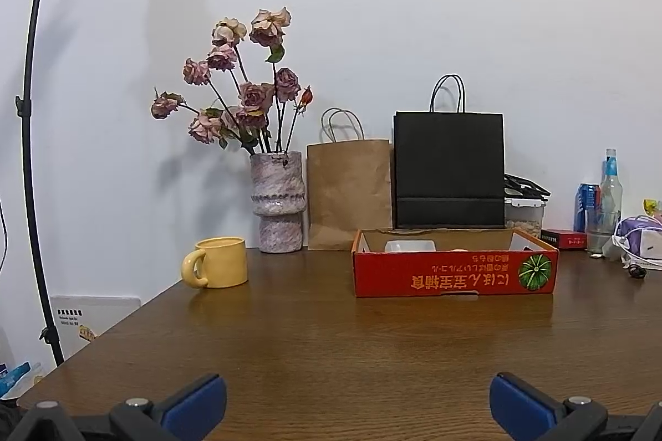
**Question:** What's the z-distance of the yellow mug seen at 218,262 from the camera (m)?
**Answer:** That's 0.691 m.

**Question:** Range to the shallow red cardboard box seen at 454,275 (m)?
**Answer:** Close to 0.616 m.

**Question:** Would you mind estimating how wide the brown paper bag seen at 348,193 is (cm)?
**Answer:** That'd be about 20.6 cm.

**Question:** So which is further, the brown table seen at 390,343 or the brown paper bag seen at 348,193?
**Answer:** The brown paper bag is further.

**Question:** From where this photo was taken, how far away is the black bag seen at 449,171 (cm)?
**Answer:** 90.4 cm, roughly.

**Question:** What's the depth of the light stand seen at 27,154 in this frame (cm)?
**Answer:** The camera is 71.4 cm from the light stand seen at 27,154.

